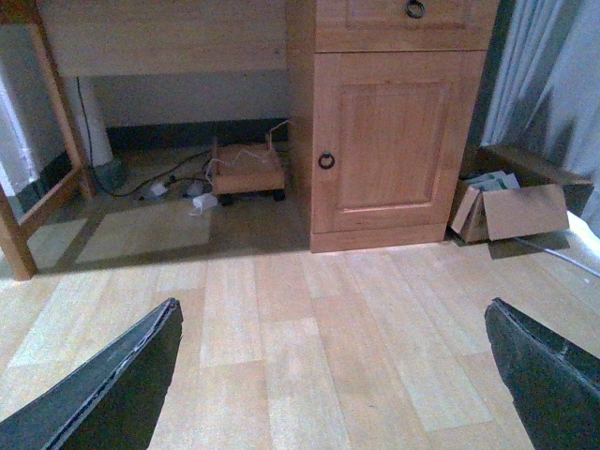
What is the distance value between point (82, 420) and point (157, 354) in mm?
23

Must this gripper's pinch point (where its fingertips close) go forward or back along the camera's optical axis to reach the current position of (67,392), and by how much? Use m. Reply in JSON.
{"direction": "back", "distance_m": 0.033}

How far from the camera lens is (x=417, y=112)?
928 mm

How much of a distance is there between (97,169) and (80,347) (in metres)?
0.833

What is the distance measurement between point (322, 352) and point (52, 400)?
74.8 cm

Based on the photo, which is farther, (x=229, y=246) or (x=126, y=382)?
(x=229, y=246)

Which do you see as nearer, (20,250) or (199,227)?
(20,250)

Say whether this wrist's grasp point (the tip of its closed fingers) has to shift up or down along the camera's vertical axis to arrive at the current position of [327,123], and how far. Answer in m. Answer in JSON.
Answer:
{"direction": "up", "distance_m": 0.280}

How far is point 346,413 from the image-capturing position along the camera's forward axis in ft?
2.153

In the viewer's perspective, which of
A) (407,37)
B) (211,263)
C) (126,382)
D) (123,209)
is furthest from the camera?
(123,209)

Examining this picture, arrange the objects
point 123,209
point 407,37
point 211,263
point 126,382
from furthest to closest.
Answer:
1. point 123,209
2. point 211,263
3. point 407,37
4. point 126,382

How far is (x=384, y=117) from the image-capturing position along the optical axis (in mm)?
923

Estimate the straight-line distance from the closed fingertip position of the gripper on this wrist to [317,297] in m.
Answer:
0.830

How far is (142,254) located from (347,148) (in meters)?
0.646

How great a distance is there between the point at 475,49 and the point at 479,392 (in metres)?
0.756

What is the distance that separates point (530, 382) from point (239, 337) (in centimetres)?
77.4

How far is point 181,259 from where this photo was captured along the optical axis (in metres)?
1.050

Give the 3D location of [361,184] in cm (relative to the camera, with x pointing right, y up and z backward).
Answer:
(16.4, 12.2, -100.6)

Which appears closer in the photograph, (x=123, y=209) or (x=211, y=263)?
(x=211, y=263)

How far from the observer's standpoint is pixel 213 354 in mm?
768

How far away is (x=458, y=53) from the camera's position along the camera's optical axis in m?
0.871

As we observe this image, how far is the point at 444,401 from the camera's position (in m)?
0.675

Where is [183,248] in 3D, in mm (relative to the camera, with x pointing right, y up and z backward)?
(-343, -57, -1094)

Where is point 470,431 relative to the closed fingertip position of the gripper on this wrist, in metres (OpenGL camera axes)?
(0.280, -0.321, -0.527)

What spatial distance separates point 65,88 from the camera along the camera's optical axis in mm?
1208

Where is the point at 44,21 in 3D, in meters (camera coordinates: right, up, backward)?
(-0.739, 0.603, -1.070)

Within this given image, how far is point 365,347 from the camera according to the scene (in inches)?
30.89
